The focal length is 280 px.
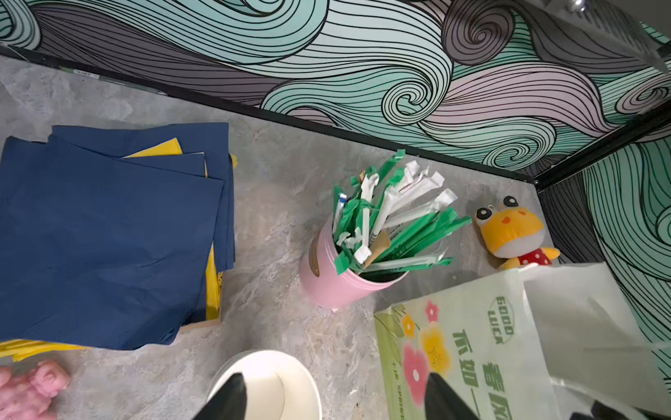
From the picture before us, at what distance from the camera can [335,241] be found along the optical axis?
10.67 inches

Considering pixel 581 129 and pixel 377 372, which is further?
pixel 581 129

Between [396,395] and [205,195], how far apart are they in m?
0.355

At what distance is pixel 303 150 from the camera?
519 millimetres

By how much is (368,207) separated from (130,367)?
32.2cm

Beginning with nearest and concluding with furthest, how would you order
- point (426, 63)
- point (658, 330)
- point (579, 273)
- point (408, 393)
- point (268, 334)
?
point (579, 273)
point (408, 393)
point (268, 334)
point (426, 63)
point (658, 330)

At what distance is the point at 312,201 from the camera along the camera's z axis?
48.1 centimetres

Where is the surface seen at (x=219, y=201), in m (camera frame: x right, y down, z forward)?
(-0.146, -0.009, 0.348)

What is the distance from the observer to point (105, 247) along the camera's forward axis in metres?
0.310

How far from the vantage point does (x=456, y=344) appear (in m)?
0.260

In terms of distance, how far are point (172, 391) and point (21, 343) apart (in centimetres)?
14.5

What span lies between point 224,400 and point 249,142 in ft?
1.503

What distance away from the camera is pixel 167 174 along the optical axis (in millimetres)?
351

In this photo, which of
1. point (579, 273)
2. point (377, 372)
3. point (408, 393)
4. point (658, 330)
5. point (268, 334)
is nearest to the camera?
point (579, 273)

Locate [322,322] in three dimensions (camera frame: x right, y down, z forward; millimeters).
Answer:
(-19, 157, 404)

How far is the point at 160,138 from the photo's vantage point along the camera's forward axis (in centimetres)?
36.9

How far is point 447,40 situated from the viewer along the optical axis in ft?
1.498

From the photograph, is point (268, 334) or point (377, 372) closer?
point (268, 334)

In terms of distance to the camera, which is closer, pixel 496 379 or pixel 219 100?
pixel 496 379

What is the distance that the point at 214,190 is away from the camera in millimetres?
349

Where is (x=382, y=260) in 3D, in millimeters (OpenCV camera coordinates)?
(57, 58, 335)

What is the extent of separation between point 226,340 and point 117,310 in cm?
12.6

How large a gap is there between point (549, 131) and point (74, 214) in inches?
33.86
